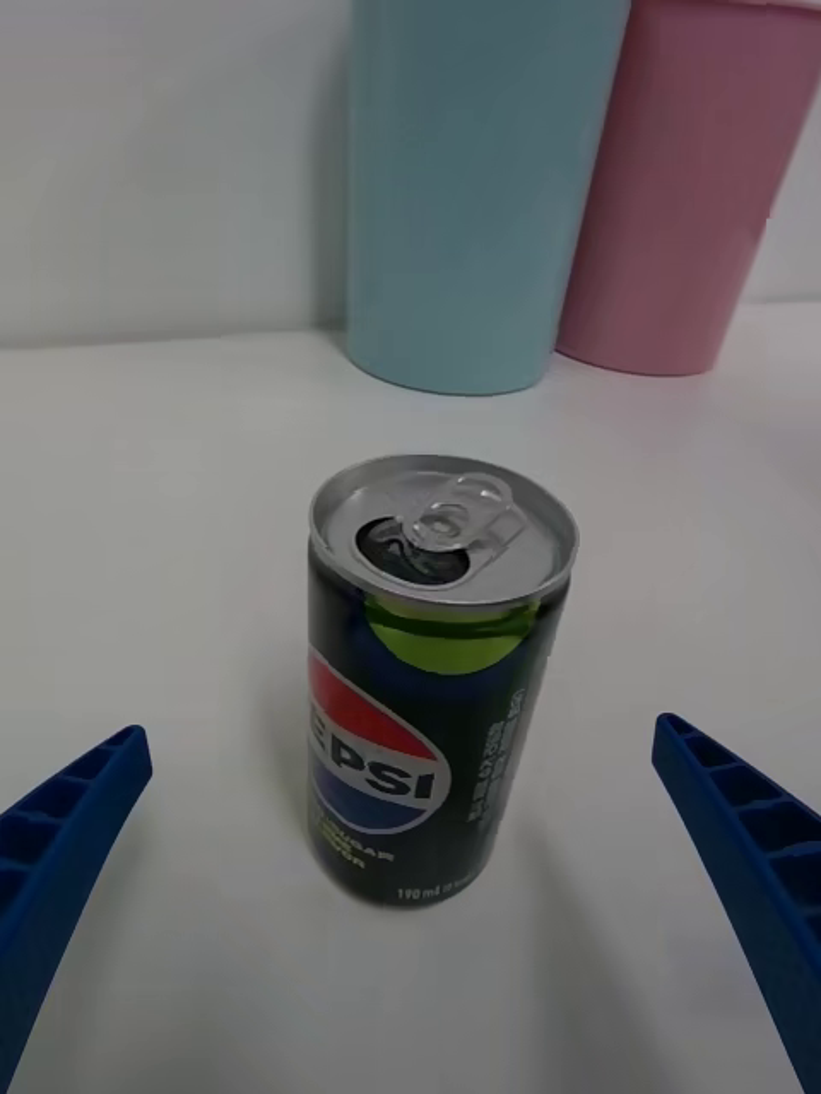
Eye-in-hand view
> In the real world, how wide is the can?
4.8 cm.
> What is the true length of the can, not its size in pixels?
11.0 cm.
